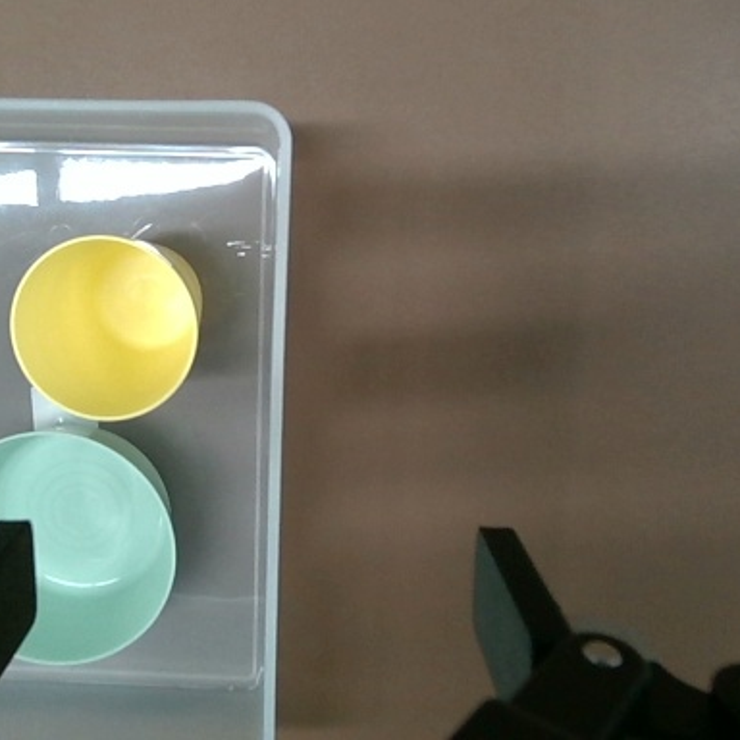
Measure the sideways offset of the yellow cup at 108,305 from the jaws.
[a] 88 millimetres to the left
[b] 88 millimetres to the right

[a]

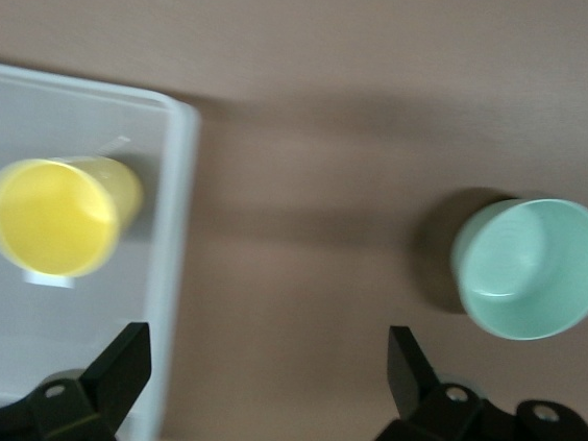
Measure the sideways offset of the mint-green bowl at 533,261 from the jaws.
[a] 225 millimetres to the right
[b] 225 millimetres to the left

[a]

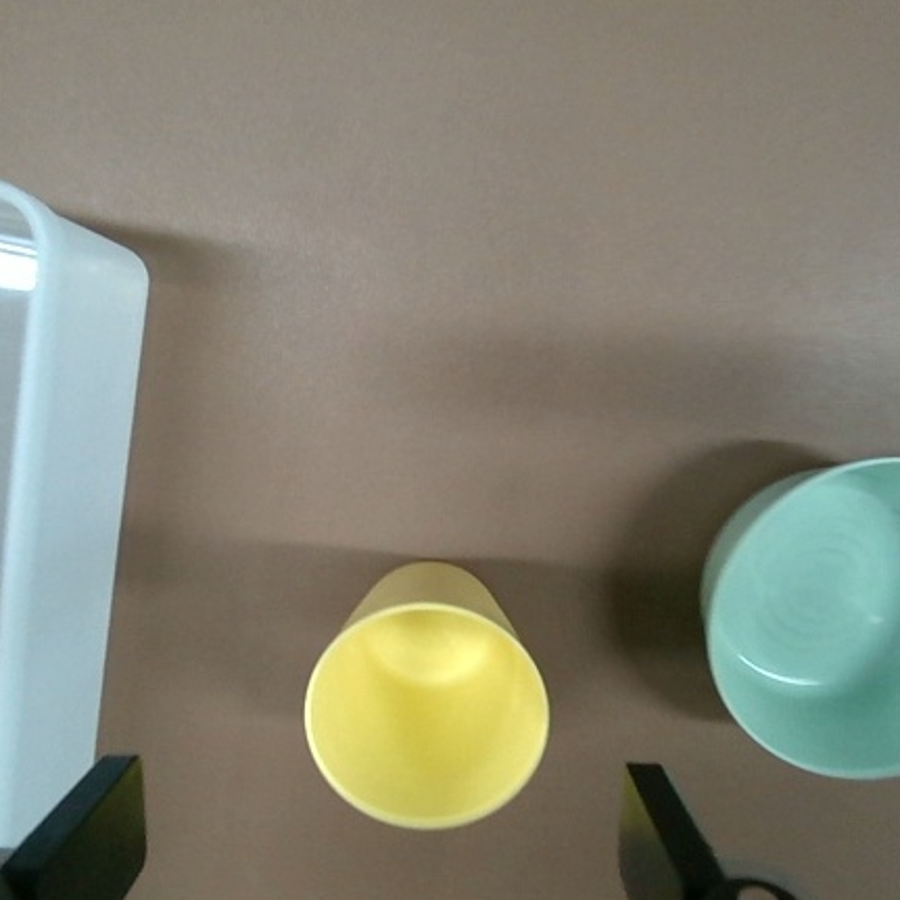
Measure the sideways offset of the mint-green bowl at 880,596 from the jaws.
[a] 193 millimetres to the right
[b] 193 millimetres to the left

[a]

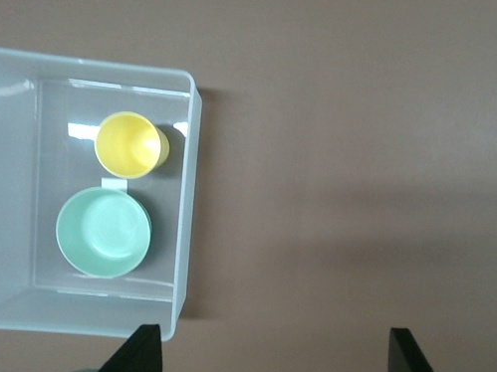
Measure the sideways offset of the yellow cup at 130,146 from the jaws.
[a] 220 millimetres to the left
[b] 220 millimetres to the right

[a]

